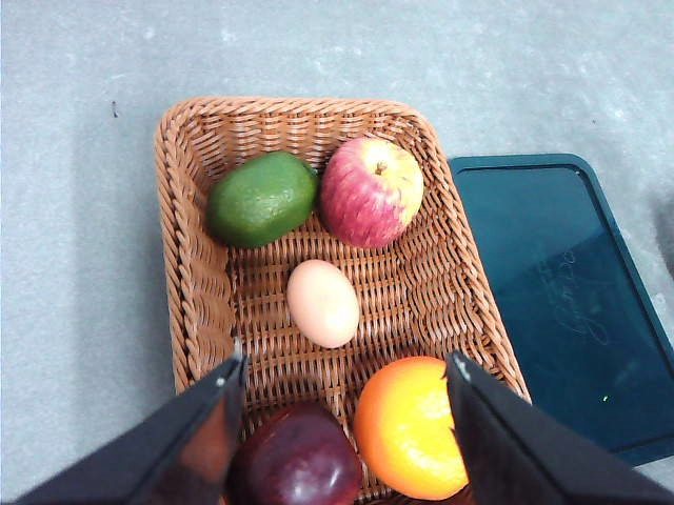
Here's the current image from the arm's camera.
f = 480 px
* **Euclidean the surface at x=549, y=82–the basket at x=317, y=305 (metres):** 0.40
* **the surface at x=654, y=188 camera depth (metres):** 0.49
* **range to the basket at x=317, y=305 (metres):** 0.30
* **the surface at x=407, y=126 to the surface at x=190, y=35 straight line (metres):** 0.22
